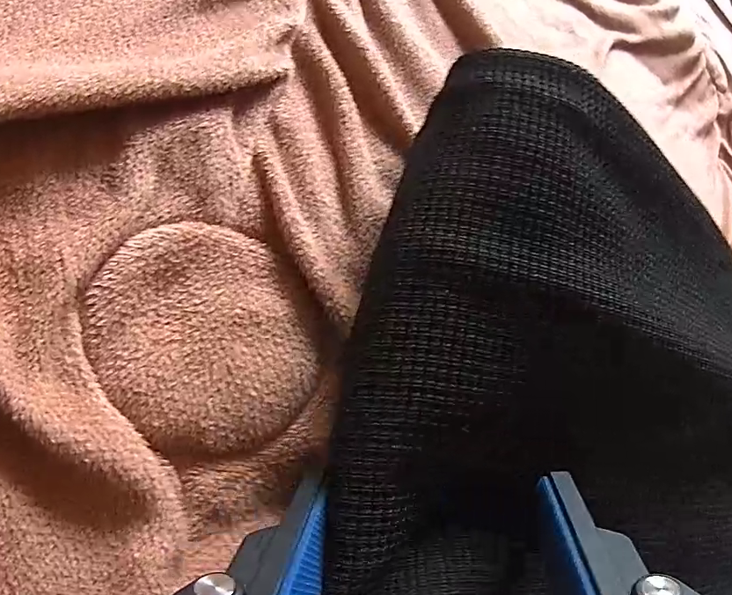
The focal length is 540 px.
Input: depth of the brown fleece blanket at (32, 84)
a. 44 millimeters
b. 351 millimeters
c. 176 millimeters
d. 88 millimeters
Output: d
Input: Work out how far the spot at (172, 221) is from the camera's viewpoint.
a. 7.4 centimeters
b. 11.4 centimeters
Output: b
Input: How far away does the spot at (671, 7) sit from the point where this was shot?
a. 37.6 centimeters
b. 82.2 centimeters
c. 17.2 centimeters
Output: a
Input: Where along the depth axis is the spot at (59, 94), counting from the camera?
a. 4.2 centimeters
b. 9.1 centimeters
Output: b
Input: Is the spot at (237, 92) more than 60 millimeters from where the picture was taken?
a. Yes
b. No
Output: a
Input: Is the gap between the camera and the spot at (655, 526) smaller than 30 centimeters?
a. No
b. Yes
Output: b
